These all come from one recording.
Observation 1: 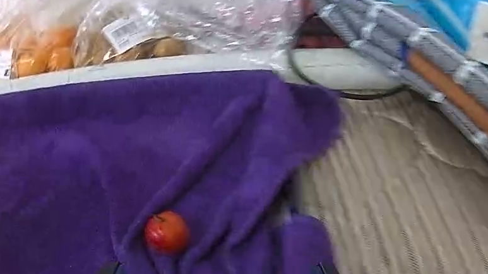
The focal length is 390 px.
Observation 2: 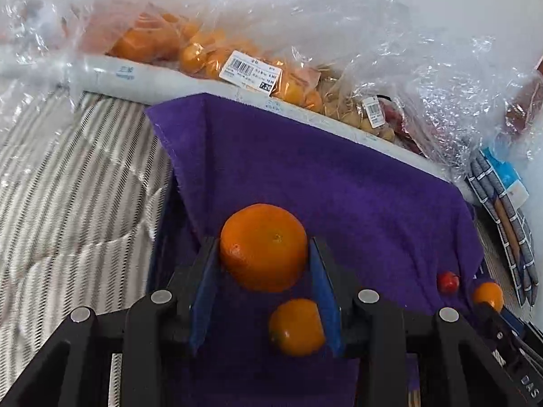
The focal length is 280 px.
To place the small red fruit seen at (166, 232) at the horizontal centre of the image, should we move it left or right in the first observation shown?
right

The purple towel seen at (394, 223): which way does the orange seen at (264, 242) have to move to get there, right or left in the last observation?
right

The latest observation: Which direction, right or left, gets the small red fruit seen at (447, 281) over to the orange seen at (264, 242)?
left

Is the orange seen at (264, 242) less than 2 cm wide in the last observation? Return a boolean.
false

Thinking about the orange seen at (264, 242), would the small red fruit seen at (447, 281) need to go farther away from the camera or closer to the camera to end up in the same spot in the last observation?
closer

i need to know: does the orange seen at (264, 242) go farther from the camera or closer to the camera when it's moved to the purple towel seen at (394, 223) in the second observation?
farther

